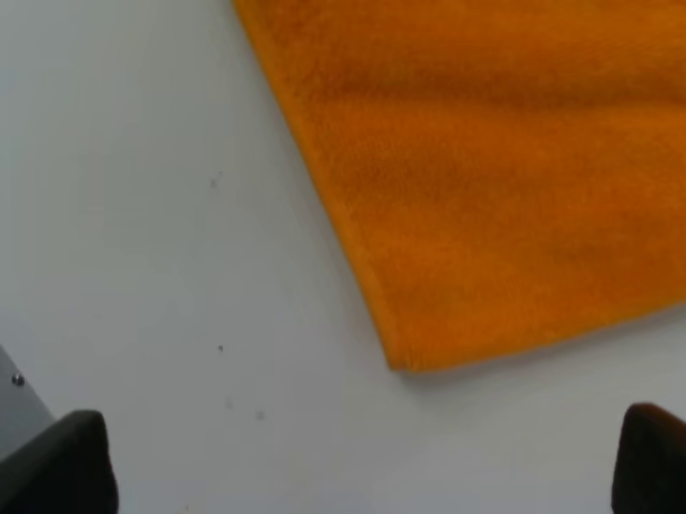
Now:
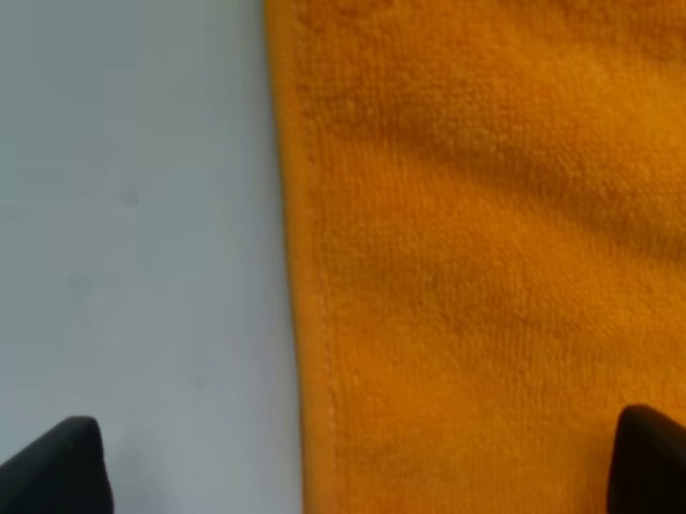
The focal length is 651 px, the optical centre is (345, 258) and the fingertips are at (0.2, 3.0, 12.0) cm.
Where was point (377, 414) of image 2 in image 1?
[404, 268]
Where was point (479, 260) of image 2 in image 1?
[431, 148]
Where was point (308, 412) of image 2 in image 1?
[359, 278]
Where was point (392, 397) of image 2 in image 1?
[410, 255]
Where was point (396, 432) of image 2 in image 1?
[419, 276]
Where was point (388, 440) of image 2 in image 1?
[416, 282]
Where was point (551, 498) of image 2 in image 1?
[544, 295]
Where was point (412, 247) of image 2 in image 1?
[386, 153]
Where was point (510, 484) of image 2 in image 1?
[512, 293]
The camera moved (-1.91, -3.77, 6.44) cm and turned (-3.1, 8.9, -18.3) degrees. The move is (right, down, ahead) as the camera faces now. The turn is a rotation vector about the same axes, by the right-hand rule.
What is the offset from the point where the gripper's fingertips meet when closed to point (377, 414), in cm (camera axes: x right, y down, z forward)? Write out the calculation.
Same point in image 1: (404, 268)
Lens distortion: small
Corrected for the turn = (404, 268) rotated by (3.1, -8.9, 18.3) degrees = (304, 235)
Shift in y = 235 - 414 = -179 px
Pixels from centre = 235 - 258 = -23 px
Depth = (focal length * move down - pixels from centre * move ahead) / shift = (651 * (-3.77) - (-23) * 6.44) / (-179) = (-2454.27 - (-148.12)) / (-179) = -2306.15 / (-179) = 12.9 cm
Right of the camera = (x - centre x) * depth / focal length = (377 - 345) * 12.9 / 651 = 0.6 cm
Down from the camera = (y - centre y) * depth / focal length = (414 - 258) * 12.9 / 651 = 3.1 cm
From the fingertips = (right, down, depth) - fingertips = (0.6, 3.1, 12.9) - (0.2, 3.0, 12.0) = (0.4, 0.1, 0.9) cm
Would the fingertips close on that exact spot? maybe
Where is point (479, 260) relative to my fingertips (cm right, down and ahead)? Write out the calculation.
Same point in image 1: (431, 148)
Lens distortion: small
Corrected for the turn = (431, 148) rotated by (3.1, -8.9, 18.3) degrees = (367, 130)
Shift in y = 130 - 260 = -130 px
Pixels from centre = 130 - 258 = -128 px
Depth = (focal length * move down - pixels from centre * move ahead) / shift = (651 * (-3.77) - (-128) * 6.44) / (-130) = (-2454.27 - (-824.32)) / (-130) = -1629.95 / (-130) = 12.5 cm
Right of the camera = (x - centre x) * depth / focal length = (479 - 345) * 12.5 / 651 = 2.6 cm
Down from the camera = (y - centre y) * depth / focal length = (260 - 258) * 12.5 / 651 = 0.0 cm
From the fingertips = (right, down, depth) - fingertips = (2.6, 0.0, 12.5) - (0.2, 3.0, 12.0) = (2.4, -3.0, 0.5) cm
Would the fingertips close on that exact spot? no
